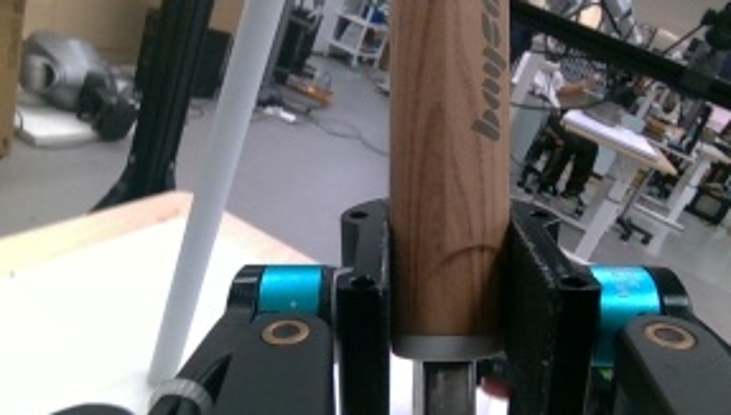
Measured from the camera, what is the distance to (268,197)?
91.29 inches

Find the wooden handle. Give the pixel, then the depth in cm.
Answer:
[449,110], 8.0 cm

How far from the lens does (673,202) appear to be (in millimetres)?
4561

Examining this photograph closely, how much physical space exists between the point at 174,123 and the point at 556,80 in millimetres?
2763

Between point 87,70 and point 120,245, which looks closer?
point 120,245

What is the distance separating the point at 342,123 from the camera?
3.733m

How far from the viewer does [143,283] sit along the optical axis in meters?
0.495

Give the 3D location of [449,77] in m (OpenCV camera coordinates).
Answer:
(0.012, -0.019, 0.080)

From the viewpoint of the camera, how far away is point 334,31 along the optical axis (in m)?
5.034

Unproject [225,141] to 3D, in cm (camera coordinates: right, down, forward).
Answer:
(-7.7, -3.6, 31.0)

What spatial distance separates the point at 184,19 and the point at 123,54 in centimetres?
207.5

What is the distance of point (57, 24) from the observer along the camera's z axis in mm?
2707

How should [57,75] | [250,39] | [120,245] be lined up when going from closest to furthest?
[250,39] < [120,245] < [57,75]

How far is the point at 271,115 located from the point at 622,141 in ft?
6.380

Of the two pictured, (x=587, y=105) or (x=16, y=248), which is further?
(x=587, y=105)

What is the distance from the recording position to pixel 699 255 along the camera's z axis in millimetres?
4297

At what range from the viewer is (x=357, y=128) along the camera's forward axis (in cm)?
372.6

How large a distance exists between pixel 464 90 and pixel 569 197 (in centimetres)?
402.0
